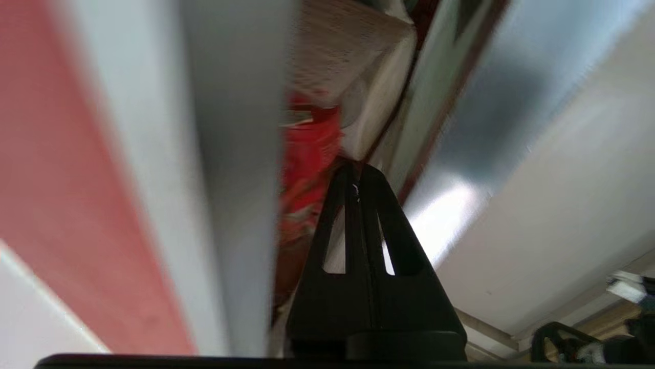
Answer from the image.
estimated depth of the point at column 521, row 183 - 807mm
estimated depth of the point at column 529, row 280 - 1015mm
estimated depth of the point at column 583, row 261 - 898mm
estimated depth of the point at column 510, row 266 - 1005mm
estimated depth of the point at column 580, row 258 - 895mm
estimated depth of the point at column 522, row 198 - 835mm
